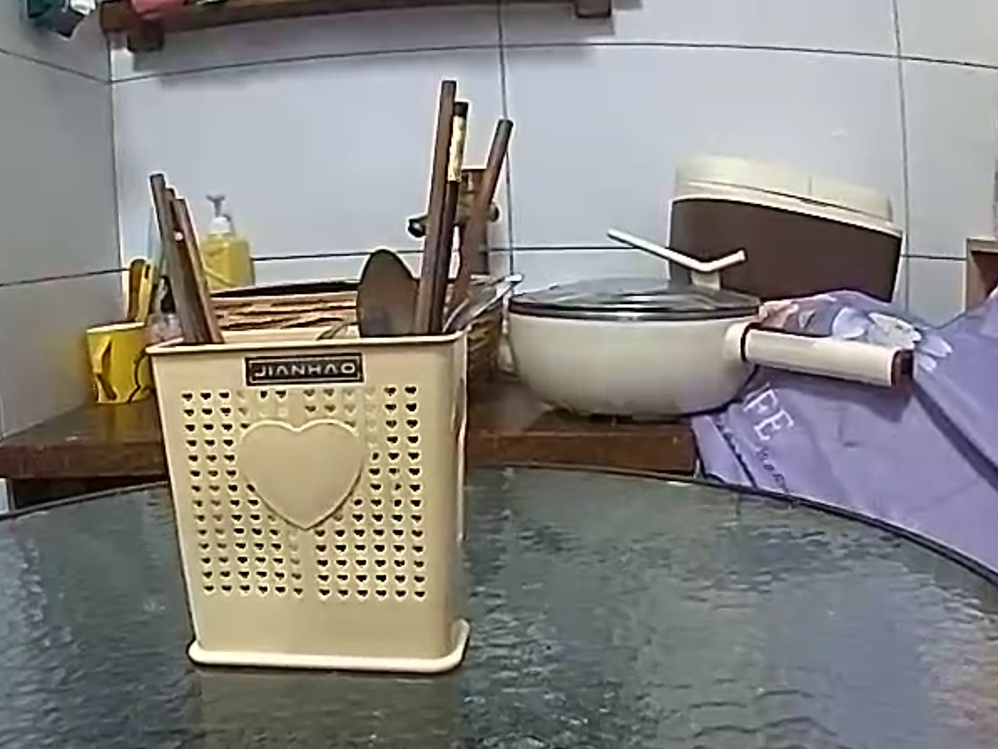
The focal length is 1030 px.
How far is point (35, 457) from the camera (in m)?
1.13
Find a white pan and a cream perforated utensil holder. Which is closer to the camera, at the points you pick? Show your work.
White pan: at (632, 363), depth ≈ 100.5 cm
Cream perforated utensil holder: at (323, 505), depth ≈ 46.6 cm
Compare the depths: 46.6 < 100.5
Closer: cream perforated utensil holder
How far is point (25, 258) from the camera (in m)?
1.24
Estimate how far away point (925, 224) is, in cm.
130.9
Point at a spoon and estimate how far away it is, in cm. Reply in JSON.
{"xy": [385, 293], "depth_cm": 47.3}
